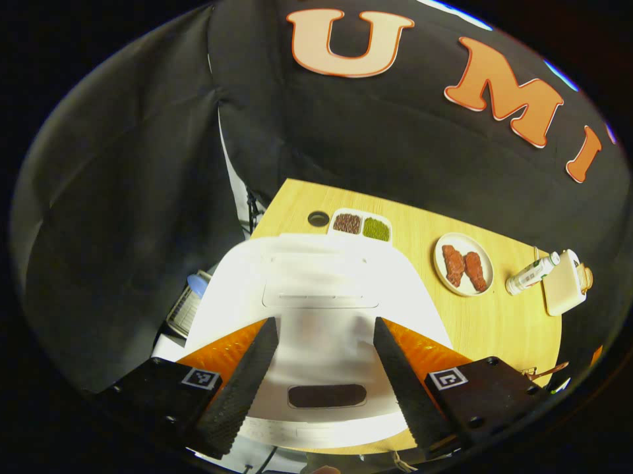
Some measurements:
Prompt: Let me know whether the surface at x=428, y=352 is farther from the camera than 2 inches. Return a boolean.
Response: true

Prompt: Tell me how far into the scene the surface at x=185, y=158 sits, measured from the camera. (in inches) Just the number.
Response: 22.0

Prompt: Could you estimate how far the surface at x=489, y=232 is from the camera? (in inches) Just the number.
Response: 22.4

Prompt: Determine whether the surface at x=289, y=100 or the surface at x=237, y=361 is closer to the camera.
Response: surface at x=237, y=361

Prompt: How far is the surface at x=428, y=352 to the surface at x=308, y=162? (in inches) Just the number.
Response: 27.7

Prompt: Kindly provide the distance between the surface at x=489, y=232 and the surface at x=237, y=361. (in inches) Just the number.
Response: 32.3

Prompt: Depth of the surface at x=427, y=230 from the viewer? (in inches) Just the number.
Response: 21.9

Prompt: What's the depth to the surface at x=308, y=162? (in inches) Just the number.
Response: 27.0

